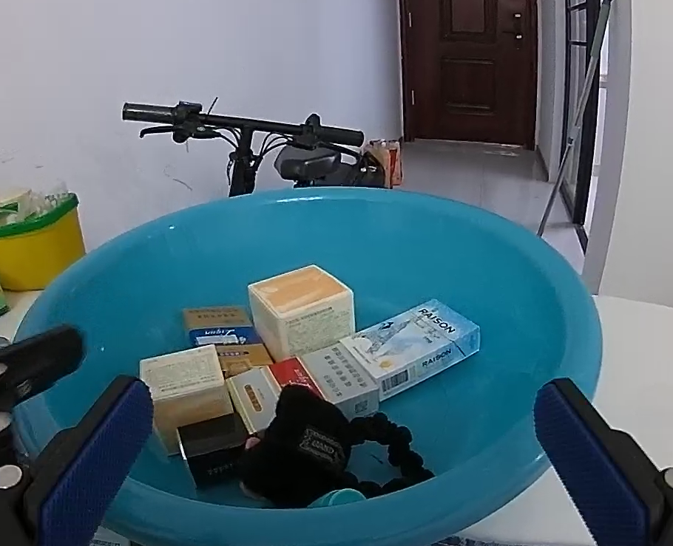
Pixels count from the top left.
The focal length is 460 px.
**Do you think the spot at 171,362 or the spot at 597,514 is closer to the camera?**
That would be the spot at 597,514.

**From the camera, how far is the spot at 580,253?**
That's 2018 millimeters.

**Say whether the spot at 500,42 sits closer to the lens than the spot at 651,136 does. Return a boolean.**
False

**What is the depth value of the spot at 410,0?**
About 3401 millimeters from the camera.

**Tell me how far into the scene the spot at 433,482 sits, measured from the camera.**
The spot at 433,482 sits about 138 millimeters away.

